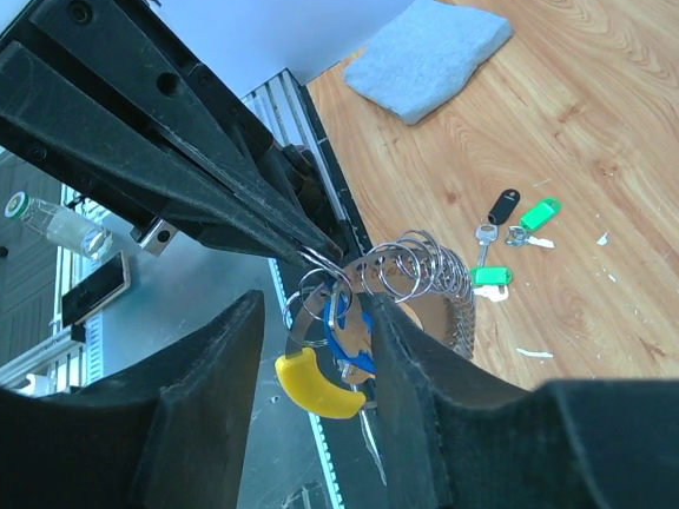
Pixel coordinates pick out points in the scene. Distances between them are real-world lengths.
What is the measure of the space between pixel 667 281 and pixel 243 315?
0.46m

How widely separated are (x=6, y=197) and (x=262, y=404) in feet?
10.58

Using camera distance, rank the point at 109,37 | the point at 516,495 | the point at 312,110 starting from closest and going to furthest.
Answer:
the point at 516,495 < the point at 109,37 < the point at 312,110

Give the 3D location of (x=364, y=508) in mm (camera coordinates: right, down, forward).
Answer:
(26, 261, 475)

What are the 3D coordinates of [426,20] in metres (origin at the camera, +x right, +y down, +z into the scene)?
(0.132, -0.356, 0.685)

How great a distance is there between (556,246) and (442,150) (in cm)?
19.7

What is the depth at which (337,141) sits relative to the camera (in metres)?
0.69

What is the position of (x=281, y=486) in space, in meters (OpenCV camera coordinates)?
(-0.066, 0.263, 0.524)

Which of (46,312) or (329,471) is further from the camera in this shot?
(46,312)

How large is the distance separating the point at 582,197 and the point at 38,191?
10.301 ft

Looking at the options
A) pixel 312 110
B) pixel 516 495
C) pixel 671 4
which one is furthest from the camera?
pixel 312 110

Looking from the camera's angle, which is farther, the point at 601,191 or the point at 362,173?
the point at 362,173

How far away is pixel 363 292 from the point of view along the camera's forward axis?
6.51 inches

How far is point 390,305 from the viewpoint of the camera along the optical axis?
129 millimetres

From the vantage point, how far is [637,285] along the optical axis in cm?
44.1

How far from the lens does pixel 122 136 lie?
0.479ft

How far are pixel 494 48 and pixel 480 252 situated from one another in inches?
11.77

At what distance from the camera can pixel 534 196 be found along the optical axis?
522mm

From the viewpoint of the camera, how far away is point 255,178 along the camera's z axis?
154 mm

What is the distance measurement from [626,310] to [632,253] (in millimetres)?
59

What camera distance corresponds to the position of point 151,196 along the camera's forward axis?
0.18 m

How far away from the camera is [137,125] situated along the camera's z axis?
0.499 ft

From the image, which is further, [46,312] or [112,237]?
[46,312]
